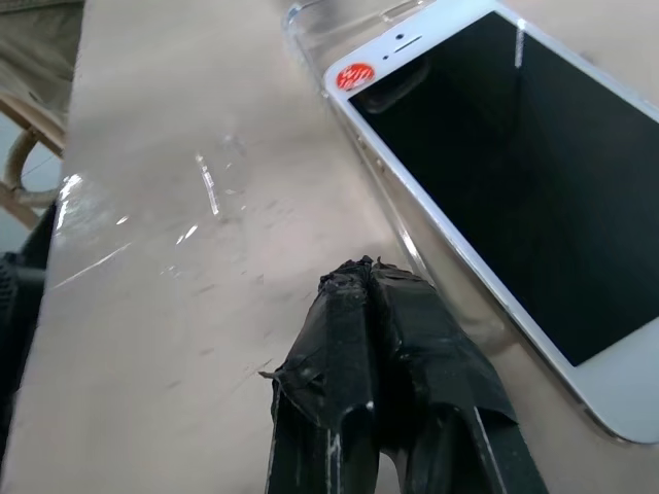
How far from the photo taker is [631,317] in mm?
86

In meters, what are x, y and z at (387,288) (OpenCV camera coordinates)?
(0.012, 0.008, 0.079)

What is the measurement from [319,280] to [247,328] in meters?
0.03

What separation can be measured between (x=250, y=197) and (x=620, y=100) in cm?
11.2

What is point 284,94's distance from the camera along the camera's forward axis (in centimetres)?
15.4

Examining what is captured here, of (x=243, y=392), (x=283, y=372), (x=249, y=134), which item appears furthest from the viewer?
(x=249, y=134)

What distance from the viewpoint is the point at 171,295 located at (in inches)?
5.07

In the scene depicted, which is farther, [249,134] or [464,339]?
[249,134]

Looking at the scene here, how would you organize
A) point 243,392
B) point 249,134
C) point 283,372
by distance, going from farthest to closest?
1. point 249,134
2. point 243,392
3. point 283,372

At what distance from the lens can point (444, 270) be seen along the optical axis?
0.10 meters

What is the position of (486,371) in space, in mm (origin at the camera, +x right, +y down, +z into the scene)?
(28, 22, 70)

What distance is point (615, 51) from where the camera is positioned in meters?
0.12

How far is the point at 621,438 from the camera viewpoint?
7.8 centimetres

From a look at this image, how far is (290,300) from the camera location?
0.12m

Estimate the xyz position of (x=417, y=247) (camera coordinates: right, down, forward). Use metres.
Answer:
(0.026, 0.000, 0.112)

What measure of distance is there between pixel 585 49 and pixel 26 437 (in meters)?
0.21

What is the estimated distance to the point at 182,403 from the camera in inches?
4.29

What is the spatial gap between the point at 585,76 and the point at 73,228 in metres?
0.18

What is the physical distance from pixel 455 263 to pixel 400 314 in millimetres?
44

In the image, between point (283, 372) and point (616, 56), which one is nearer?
point (283, 372)

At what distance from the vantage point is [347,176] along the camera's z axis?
5.19 inches

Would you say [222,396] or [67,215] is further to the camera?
[67,215]

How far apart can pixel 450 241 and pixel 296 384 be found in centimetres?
6.0
